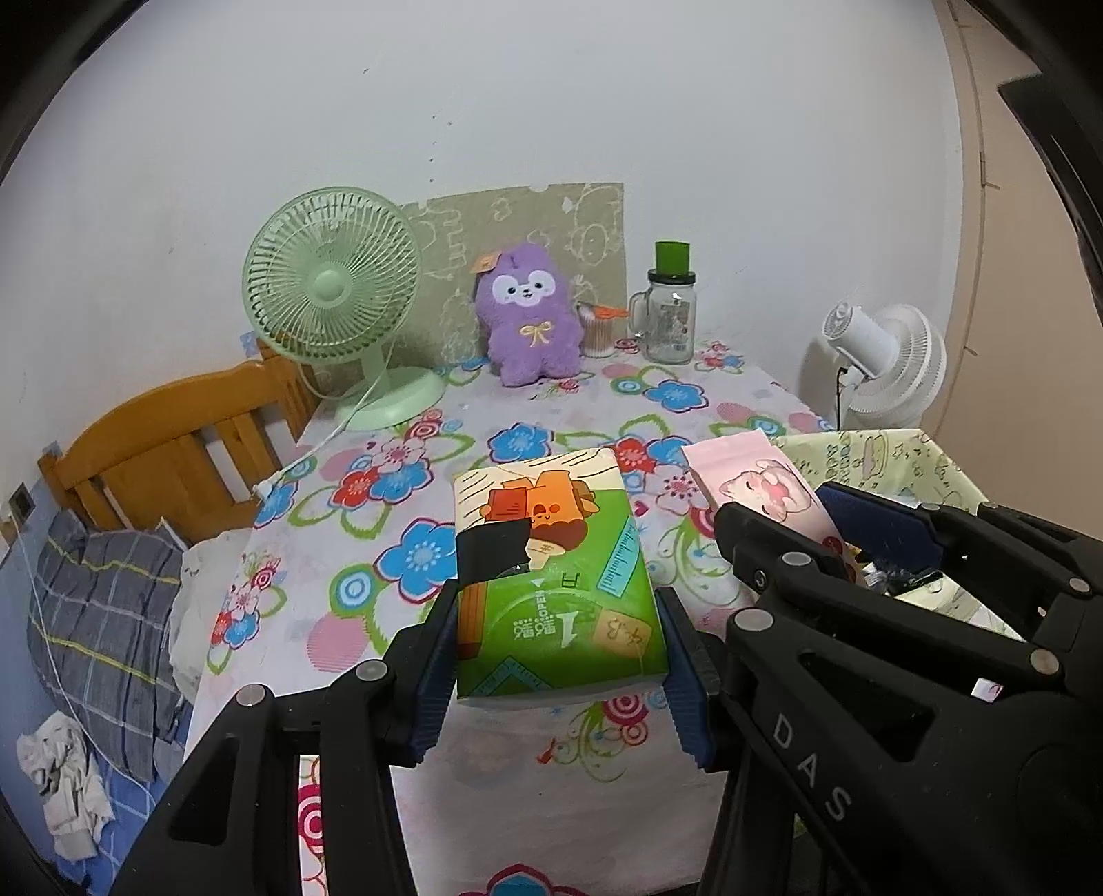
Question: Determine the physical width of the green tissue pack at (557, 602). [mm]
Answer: I'd say 48 mm.

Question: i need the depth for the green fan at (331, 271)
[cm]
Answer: 36.2 cm, roughly.

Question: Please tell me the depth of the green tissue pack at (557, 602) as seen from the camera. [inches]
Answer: 4.0 in, roughly.

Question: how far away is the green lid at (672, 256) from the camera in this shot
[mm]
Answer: The depth is 523 mm.

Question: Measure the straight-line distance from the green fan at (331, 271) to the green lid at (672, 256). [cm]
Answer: It's about 44.2 cm.

